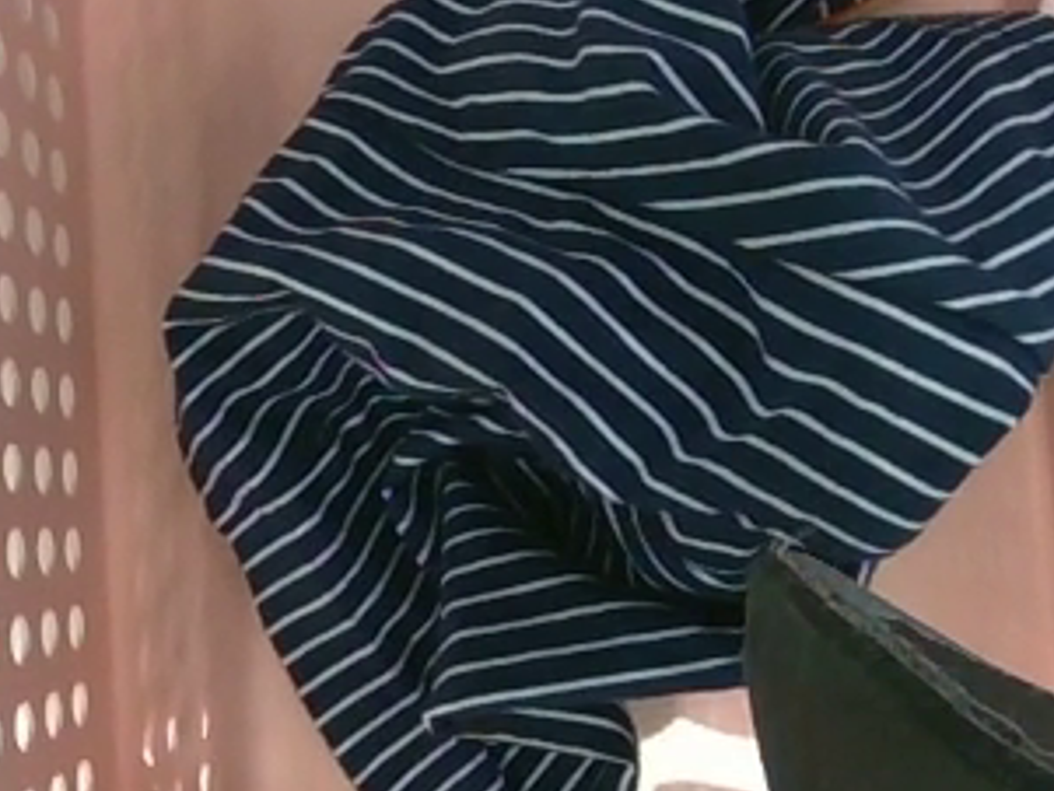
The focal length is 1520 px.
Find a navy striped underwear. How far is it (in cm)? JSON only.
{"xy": [635, 334], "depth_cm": 22.0}
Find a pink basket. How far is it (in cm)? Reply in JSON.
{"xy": [40, 229], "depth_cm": 28.5}
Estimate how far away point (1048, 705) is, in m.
0.101
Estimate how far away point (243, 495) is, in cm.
28.5
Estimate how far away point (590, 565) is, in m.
0.275
